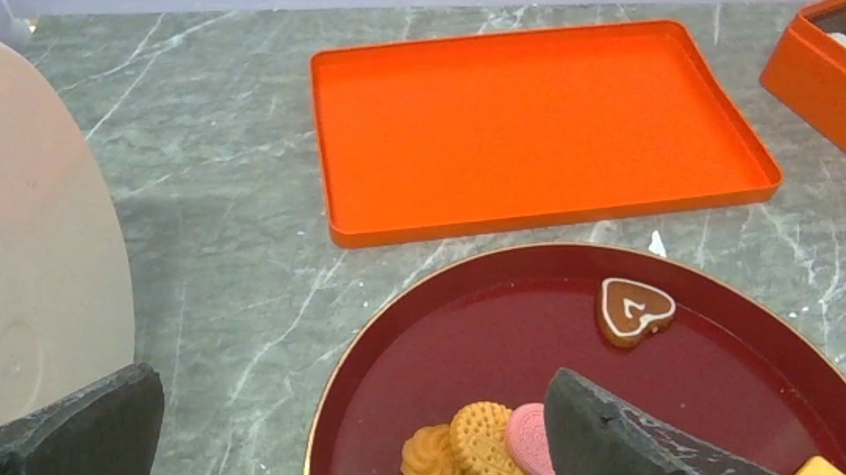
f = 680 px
Turning the photo 90 degrees so its right edge becomes the bottom, would the brown heart cookie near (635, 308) be above or below the gripper?
=> below
Reading the camera's view from left to right, is the gripper reached before the brown heart cookie?
=> yes
